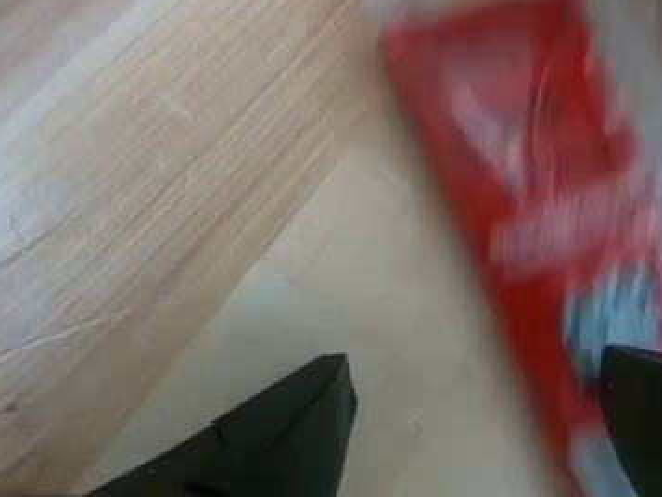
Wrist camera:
Report the depth value at pixel (618, 358). Give it in inches. No need to be exact. Leave out the unit.
3
Tell me how far into the scene pixel (316, 249) sits, measured from the camera. Give it in inches. No need to be exact. Leave out the unit.
5
Pixel (570, 475) — depth (inches)? No need to be exact. Leave out the unit.
5
i need the depth for pixel (227, 399)
Give it in inches. No need to be exact. Leave out the unit.
5
From the camera, how far is pixel (622, 368) (inches)? No need to be exact. Leave out the unit.
3
Checking: how far is pixel (646, 67) from my camera right now (inches)? No need to be exact. Leave out the unit.
5
Has pixel (258, 171) got more than 3 inches of space between it and the camera? Write 1 for yes and 0 for no.
1
What distance is there between pixel (316, 249) and pixel (646, 67) (inches)? No need to be exact. Leave out the unit.
4
